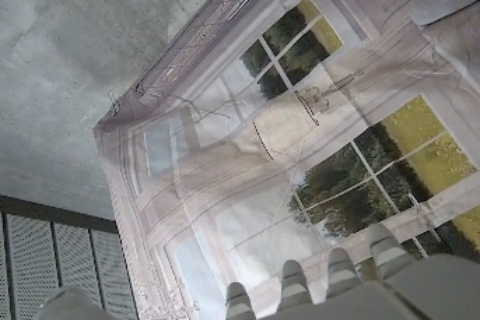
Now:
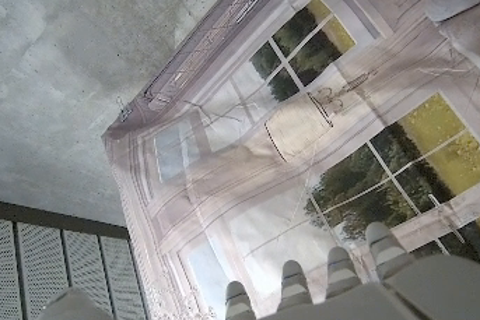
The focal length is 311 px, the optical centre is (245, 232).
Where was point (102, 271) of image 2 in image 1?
[93, 265]
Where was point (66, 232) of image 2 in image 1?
[56, 225]
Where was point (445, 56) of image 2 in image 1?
[428, 59]
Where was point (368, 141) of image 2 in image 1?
[352, 141]
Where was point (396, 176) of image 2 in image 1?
[378, 175]
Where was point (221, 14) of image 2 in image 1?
[213, 11]
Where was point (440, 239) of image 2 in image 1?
[416, 237]
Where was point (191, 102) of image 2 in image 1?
[181, 98]
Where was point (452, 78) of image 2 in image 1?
[434, 81]
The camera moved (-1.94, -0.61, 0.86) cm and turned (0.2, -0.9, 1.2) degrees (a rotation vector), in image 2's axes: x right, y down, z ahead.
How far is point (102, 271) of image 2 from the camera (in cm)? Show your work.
Same point in image 1: (93, 265)
Lens distortion: small
Corrected for the turn = (93, 265) rotated by (-0.2, 0.9, -1.2) degrees = (100, 269)
Parallax in x = 100 - 102 = -2 px, too small to triangulate
Estimated depth: about 151.2 cm
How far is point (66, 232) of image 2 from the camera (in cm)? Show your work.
Same point in image 1: (56, 225)
Lens distortion: small
Corrected for the turn = (56, 225) rotated by (-0.2, 0.9, -1.2) degrees = (63, 230)
Parallax in x = 63 - 66 = -3 px, too small to triangulate
Estimated depth: about 145.1 cm
